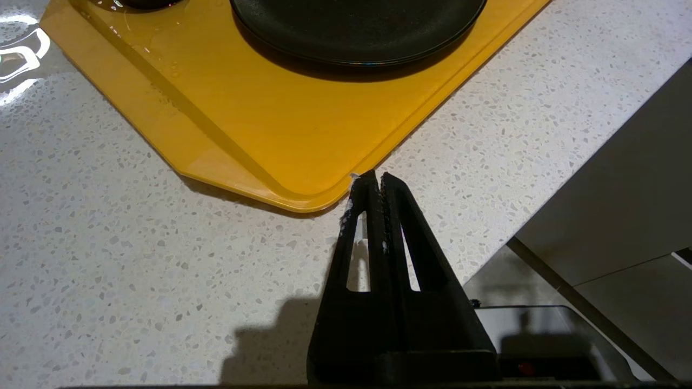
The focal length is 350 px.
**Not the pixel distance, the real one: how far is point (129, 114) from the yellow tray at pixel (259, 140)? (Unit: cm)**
7.9 centimeters

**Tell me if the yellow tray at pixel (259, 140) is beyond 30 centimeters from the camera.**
No

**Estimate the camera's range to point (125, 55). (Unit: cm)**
24.2 centimeters

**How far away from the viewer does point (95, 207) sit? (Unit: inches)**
8.3 inches

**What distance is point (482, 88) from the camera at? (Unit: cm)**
24.6 centimeters

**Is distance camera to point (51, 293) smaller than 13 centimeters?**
No

